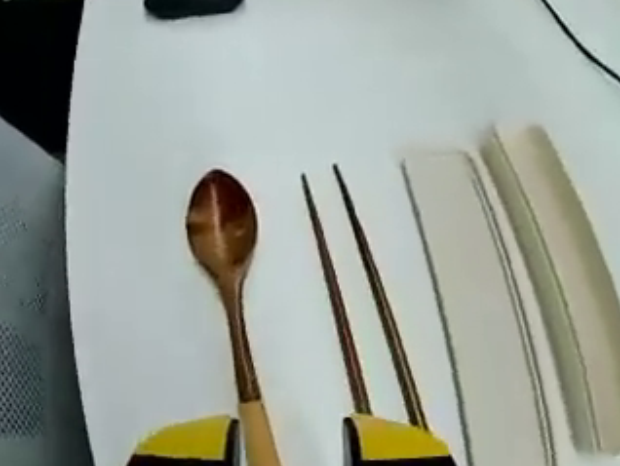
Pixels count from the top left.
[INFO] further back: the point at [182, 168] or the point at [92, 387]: The point at [182, 168].
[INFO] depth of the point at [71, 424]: 8 in.
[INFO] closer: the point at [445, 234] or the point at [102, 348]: The point at [102, 348].
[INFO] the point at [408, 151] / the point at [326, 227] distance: 3 in.
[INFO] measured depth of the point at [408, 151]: 11 in.
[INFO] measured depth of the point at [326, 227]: 9 in.
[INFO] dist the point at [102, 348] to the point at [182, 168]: 5 in.
